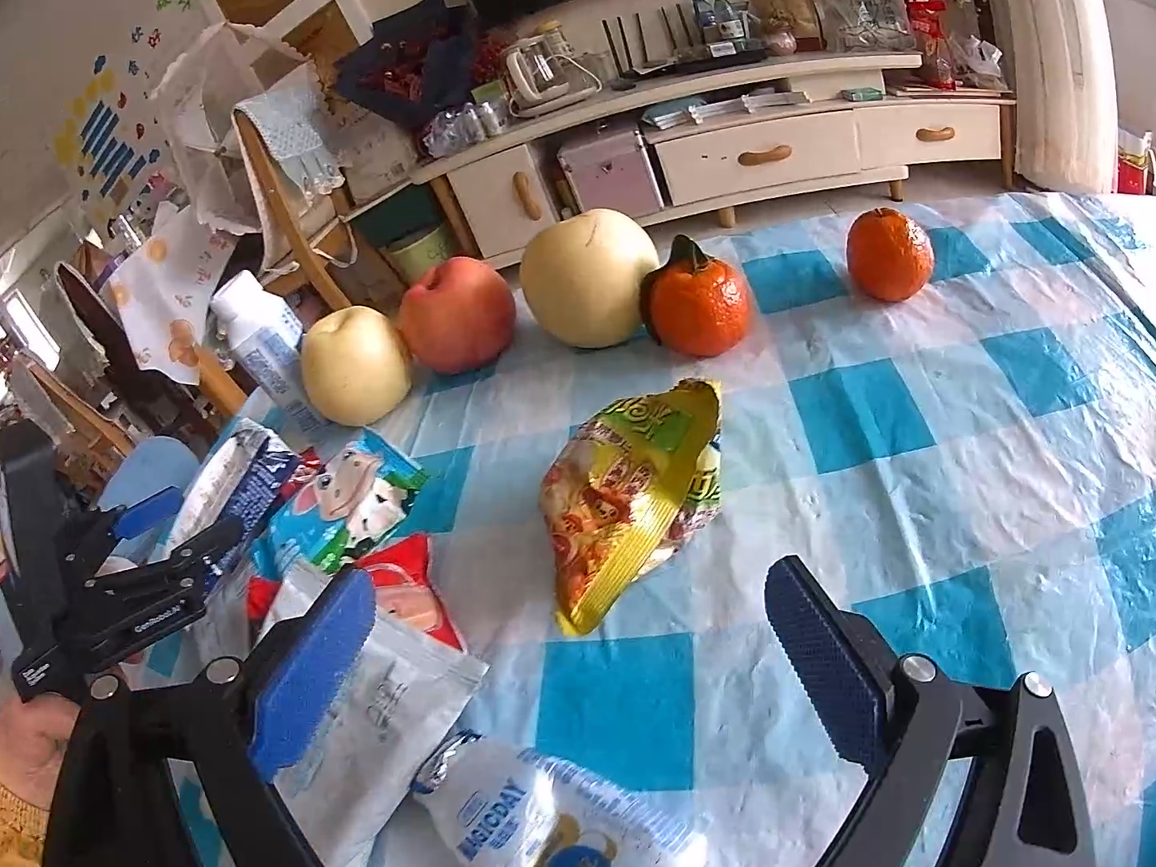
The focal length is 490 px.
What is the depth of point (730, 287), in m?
0.225
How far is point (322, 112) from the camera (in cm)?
115.6
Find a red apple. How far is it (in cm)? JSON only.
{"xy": [457, 315], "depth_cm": 28.8}
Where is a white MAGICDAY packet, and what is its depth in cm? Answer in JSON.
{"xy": [568, 842], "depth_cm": 10.5}
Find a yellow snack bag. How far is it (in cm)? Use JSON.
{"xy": [624, 507], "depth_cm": 16.3}
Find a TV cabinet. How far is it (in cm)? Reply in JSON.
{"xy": [776, 140], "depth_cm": 100.2}
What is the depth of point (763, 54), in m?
0.906
